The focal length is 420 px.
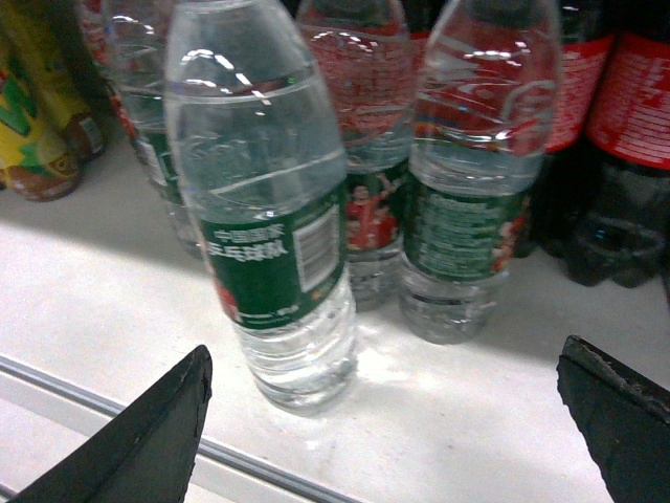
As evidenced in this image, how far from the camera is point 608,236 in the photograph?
10.73 inches

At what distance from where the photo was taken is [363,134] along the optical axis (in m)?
0.201

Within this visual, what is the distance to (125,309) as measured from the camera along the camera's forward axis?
30.8 cm

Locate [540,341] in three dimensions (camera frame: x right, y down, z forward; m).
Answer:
(0.131, 0.053, 0.275)

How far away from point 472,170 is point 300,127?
0.293 ft

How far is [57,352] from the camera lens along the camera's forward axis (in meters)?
0.282

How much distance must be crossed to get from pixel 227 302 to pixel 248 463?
0.108m

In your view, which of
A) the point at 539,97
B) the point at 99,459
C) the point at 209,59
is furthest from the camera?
the point at 539,97

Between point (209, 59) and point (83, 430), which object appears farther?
point (83, 430)

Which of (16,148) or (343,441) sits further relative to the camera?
(16,148)

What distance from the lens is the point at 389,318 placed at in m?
0.290

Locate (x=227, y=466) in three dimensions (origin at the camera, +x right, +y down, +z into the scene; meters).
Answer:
(-0.062, 0.112, 0.227)

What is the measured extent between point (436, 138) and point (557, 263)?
192mm

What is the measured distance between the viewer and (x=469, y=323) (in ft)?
0.846

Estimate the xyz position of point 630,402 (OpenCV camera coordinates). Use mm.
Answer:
(53, 26, 77)

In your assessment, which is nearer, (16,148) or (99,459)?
(99,459)

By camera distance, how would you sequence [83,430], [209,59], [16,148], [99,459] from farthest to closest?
[16,148], [83,430], [209,59], [99,459]

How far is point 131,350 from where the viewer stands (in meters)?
0.281

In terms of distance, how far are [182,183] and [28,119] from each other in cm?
32.2

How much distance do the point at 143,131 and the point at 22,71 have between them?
185 mm

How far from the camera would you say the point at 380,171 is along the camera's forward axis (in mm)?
215

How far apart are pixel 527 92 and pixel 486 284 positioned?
0.342ft

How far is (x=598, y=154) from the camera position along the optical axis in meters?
0.249
